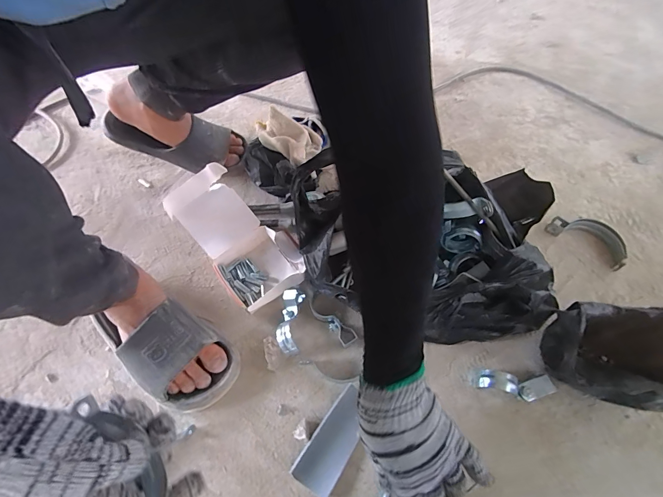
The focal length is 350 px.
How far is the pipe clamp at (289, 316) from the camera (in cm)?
52.2
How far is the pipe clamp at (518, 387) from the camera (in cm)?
47.1
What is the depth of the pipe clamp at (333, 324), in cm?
52.8
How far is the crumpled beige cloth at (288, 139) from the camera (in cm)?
65.3
